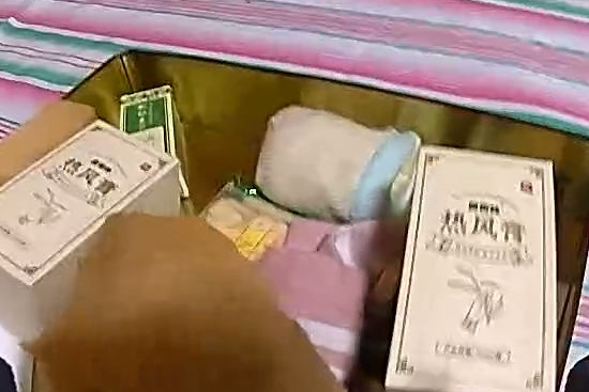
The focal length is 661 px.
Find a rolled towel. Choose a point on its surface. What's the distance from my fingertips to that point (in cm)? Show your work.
Where the fingertips would meet: at (293, 343), depth ~ 12.9 cm
Rolled towel: at (335, 162), depth ~ 29.6 cm
Forward = object depth - fingertip depth = 29.6 - 12.9 = 16.7 cm
Right of the fingertips ~ 2.0 cm
Down from the fingertips ~ -3.6 cm
Straight-line distance = sqrt(forward**2 + right**2 + down**2) = sqrt(16.7**2 + 2.0**2 + (-3.6)**2) = 17.2 cm
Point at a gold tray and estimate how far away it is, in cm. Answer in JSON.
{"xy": [250, 88], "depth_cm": 35.3}
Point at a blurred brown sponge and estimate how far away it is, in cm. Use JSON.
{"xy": [186, 365], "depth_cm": 19.2}
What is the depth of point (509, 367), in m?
0.177
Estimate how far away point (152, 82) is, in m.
0.386
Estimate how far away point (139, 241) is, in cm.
22.3
